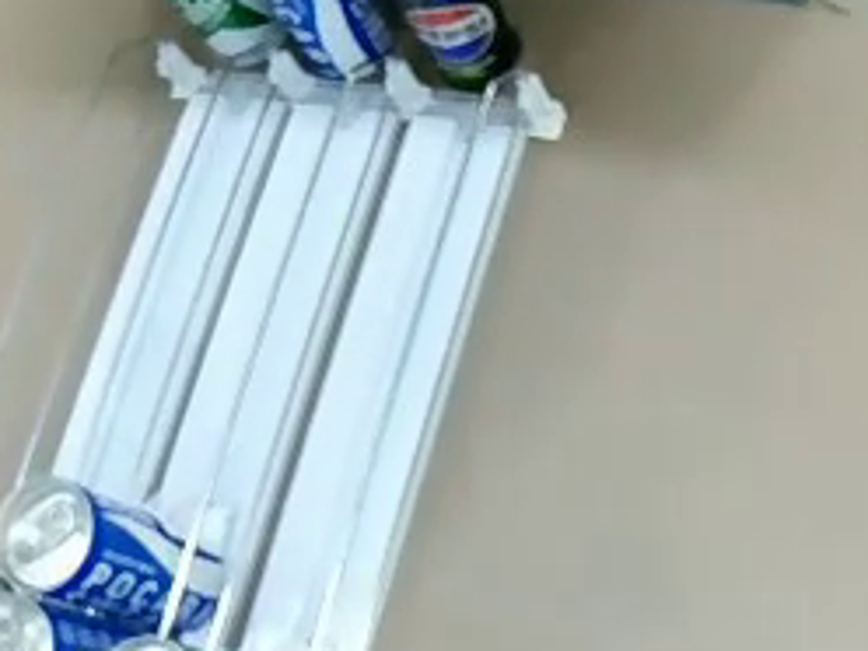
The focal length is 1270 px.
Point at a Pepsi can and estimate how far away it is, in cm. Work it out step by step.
Pixel: (71, 547)
Edges: (85, 611), (129, 508)
Size in the image = √((129 − 85)² + (611 − 508)²) = 112 px
True size ≈ 4.9 cm
Depth = focal length × true size / size in the image = 1270 × 4.9 / 112 = 55.6 cm
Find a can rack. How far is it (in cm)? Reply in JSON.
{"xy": [302, 271], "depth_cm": 67.7}
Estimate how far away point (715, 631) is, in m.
0.574
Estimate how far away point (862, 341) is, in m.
0.581
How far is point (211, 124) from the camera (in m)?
0.719
